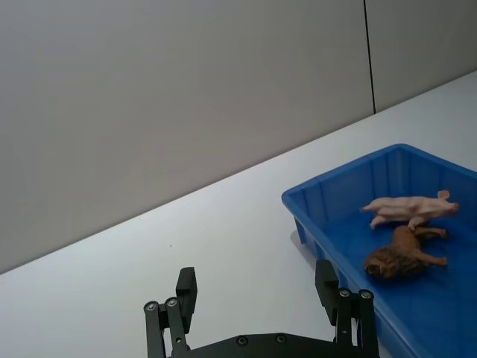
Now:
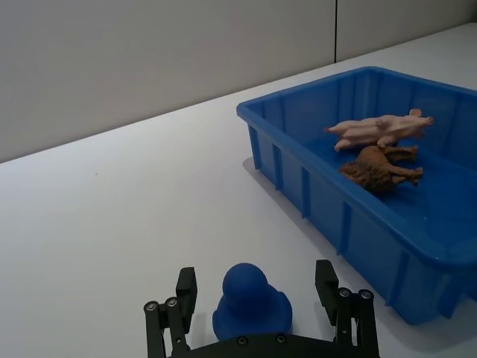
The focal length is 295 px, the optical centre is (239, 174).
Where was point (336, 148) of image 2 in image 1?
[372, 226]
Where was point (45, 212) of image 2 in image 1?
[137, 284]
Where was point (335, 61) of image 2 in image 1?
[374, 112]
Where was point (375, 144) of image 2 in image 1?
[407, 224]
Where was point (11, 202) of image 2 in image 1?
[111, 273]
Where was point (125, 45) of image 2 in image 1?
[187, 129]
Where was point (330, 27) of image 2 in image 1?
[367, 83]
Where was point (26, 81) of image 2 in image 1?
[115, 169]
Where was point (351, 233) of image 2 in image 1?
[381, 321]
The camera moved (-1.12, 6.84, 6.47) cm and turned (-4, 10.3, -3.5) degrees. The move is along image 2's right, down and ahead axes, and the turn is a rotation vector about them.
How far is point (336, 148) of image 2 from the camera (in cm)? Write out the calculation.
In image 1: (372, 226)
Lens distortion: small
With the camera's turn undone = (372, 226) rotated by (4, -10.3, 3.5) degrees = (309, 208)
Shift in y = 208 − 148 = 60 px
Pixels from centre = 208 − 174 = 34 px
Depth = (focal length × move down − pixels from centre × move ahead) ÷ shift = (295 × 6.84 − 34 × 6.47) ÷ 60 = (2017.8 − 219.98) ÷ 60 = 1797.82 ÷ 60 = 30.0 cm
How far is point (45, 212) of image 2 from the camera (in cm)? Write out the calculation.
In image 1: (137, 284)
Lens distortion: small
With the camera's turn undone = (137, 284) rotated by (4, -10.3, 3.5) degrees = (70, 261)
Shift in y = 261 − 212 = 49 px
Pixels from centre = 261 − 174 = 87 px
Depth = (focal length × move down − pixels from centre × move ahead) ÷ shift = (295 × 6.84 − 87 × 6.47) ÷ 49 = (2017.8 − 562.89) ÷ 49 = 1454.91 ÷ 49 = 29.7 cm
